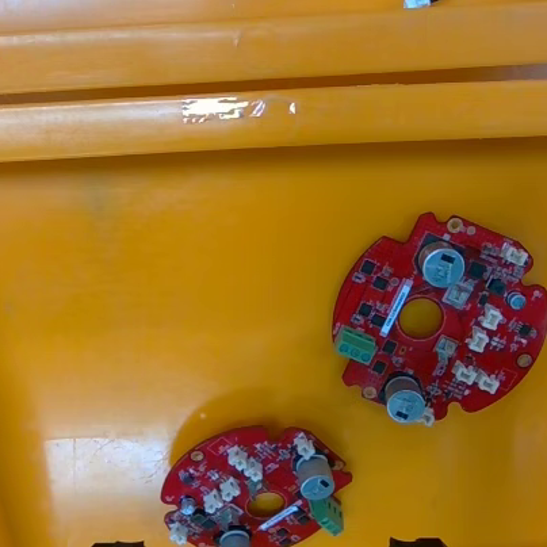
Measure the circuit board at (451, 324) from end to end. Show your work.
True size ≈ 9.1 cm
Endpoints: (347, 278), (535, 361)
Size in the image = √((535 − 347)² + (361 − 278)²) = 206 px
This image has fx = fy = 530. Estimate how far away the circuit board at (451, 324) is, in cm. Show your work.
Depth = focal length × true size / size in the image = 530 × 9.1 / 206 = 23.4 cm
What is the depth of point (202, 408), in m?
0.26
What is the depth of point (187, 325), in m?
0.24
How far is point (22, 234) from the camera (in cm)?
22.2
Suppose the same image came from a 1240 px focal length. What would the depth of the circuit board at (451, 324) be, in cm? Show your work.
Depth = focal length × true size / size in the image = 1240 × 9.1 / 206 = 54.8 cm
